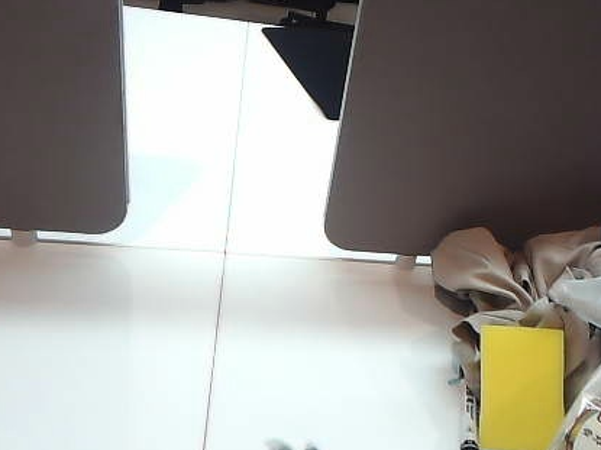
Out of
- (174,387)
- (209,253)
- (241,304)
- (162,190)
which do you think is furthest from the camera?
(162,190)

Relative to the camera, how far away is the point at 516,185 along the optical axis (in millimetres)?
655

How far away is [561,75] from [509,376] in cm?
27.3

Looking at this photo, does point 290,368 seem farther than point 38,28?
Yes

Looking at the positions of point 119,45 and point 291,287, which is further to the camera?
point 291,287

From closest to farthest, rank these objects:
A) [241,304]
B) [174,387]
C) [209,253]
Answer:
[174,387], [241,304], [209,253]

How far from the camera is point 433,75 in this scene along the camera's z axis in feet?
1.919

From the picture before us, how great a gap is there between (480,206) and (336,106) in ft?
1.457

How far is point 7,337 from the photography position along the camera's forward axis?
0.608 m

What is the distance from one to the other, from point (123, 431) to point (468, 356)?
30.1 cm

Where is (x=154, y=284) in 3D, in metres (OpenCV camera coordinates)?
(-0.146, 0.059, 0.681)

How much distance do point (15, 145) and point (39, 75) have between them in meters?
0.079

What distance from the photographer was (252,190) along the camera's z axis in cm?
83.7

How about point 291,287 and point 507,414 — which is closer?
point 507,414

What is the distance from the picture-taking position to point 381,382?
609mm

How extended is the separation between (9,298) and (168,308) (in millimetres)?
143

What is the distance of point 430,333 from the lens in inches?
26.29

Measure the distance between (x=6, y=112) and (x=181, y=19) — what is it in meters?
0.743

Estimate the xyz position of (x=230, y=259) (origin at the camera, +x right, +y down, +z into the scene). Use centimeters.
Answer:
(-7.5, 3.7, 72.6)

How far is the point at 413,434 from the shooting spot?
0.566 meters

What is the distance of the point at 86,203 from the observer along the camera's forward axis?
2.200 feet

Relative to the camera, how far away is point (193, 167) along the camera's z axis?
0.865 meters

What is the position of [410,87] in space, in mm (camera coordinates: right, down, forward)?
(101, -126, 593)
